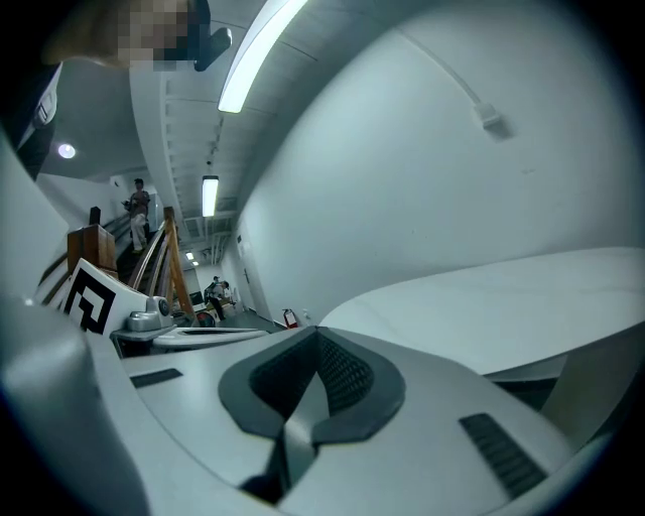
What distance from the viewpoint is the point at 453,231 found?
53.5 centimetres

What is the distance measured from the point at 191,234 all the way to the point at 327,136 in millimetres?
3921

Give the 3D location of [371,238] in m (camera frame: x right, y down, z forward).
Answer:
(0.281, -0.093, 0.852)

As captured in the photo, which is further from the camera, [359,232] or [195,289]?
[195,289]

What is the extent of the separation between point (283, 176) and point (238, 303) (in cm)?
426.0

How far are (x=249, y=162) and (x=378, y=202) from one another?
204.0cm

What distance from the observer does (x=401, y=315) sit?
0.391 metres

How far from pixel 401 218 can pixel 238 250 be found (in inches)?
135.57

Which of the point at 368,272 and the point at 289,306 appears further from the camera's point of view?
the point at 289,306

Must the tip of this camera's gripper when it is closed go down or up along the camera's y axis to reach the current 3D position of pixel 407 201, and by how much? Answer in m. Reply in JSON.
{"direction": "up", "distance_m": 0.310}

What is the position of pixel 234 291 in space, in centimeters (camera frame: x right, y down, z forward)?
(-286.7, 121.2, 447.0)

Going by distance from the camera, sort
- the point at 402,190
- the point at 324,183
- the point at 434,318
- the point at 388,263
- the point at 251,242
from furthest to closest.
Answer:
the point at 251,242 → the point at 324,183 → the point at 388,263 → the point at 402,190 → the point at 434,318

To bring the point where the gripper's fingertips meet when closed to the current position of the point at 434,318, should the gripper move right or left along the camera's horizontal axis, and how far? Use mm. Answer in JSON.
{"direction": "right", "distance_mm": 288}

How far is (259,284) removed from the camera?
2563mm

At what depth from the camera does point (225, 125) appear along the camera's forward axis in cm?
113.7

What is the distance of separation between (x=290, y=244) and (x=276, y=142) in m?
1.079

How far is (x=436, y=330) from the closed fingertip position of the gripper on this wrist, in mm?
331

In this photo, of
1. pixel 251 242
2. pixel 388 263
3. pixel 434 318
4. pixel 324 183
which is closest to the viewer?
pixel 434 318

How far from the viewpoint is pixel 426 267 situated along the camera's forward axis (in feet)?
2.134

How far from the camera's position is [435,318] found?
31.1 cm

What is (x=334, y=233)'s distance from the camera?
3.470ft

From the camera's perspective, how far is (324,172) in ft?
3.269

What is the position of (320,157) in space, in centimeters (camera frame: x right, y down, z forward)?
(-1.2, -69.2, 98.2)

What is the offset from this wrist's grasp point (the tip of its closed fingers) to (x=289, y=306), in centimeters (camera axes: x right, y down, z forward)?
(-41.4, 61.9, 176.1)

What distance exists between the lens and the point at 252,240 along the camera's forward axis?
2.357 meters

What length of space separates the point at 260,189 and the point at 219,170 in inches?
31.00

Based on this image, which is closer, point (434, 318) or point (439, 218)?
point (434, 318)
